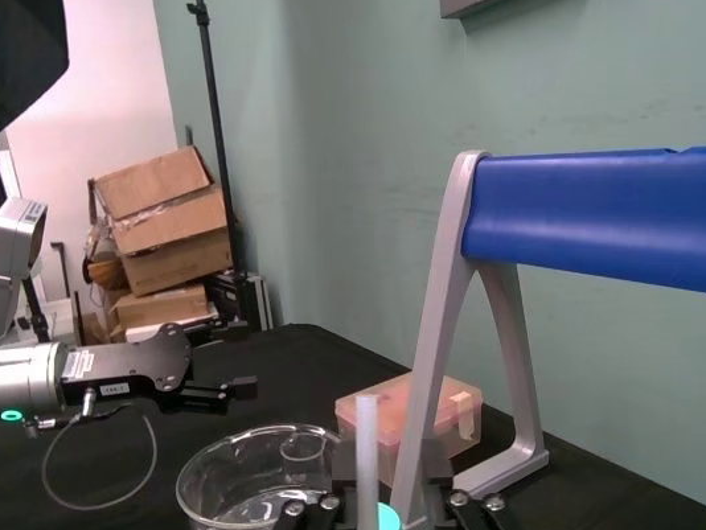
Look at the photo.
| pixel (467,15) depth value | 83.6 centimetres |
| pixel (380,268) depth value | 120.4 centimetres |
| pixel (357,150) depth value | 118.8 centimetres |
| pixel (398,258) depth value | 113.2 centimetres |
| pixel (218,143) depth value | 120.3 centimetres |
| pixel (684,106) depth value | 59.0 centimetres |
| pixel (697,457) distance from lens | 65.4 centimetres |
